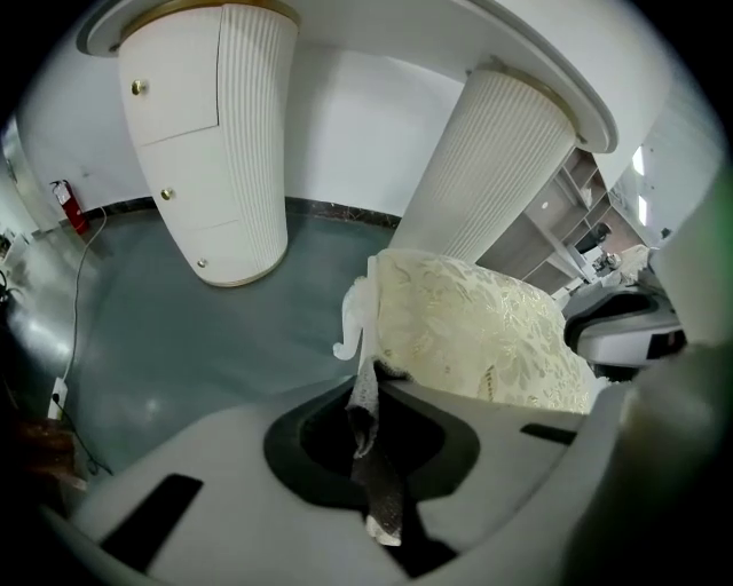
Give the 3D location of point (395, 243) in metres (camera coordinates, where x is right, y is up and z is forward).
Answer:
(0.103, 0.167, 0.570)

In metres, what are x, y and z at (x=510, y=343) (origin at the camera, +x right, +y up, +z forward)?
(0.131, -0.047, 0.126)

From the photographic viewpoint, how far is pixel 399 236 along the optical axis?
21.56 inches

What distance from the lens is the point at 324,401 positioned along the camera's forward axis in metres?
0.07

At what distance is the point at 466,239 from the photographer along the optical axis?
405 mm

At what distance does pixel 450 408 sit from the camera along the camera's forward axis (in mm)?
63

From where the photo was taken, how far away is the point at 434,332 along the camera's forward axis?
0.13 meters

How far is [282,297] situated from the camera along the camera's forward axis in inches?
22.14

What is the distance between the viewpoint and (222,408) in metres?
0.34

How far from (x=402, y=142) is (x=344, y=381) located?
0.85 metres

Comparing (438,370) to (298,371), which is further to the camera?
(298,371)

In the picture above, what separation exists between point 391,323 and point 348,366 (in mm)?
415

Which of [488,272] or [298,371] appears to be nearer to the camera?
[488,272]

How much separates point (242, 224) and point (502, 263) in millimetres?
1245

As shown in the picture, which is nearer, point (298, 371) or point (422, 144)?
point (298, 371)

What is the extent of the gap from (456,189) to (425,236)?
0.15 m

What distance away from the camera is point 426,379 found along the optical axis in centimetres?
11.1
